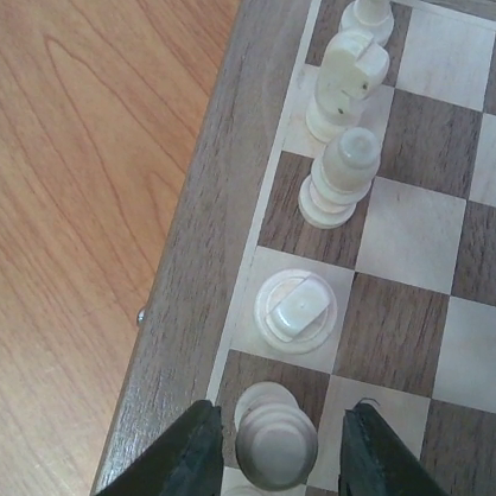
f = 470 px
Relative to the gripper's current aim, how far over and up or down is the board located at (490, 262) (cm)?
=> Right: 6.1 cm and up: 1.1 cm
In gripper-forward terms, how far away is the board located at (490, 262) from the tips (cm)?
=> Approximately 5.7 cm
